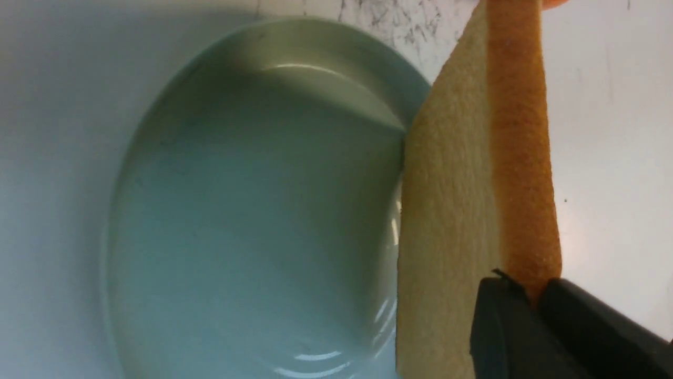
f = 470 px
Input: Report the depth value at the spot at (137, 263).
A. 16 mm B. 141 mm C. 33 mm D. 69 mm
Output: B
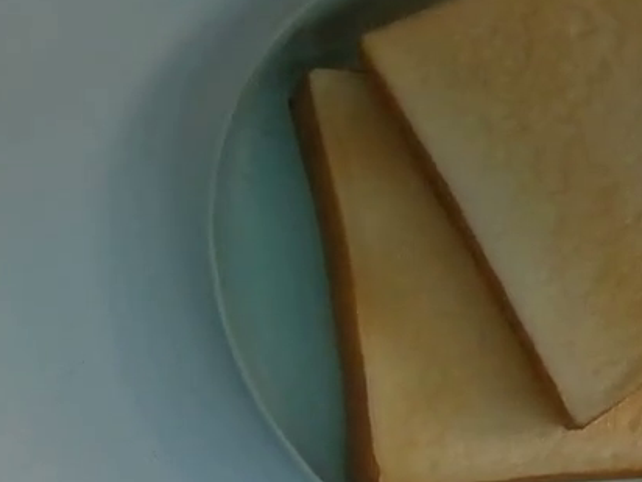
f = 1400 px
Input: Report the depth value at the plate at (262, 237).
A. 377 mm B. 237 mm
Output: A
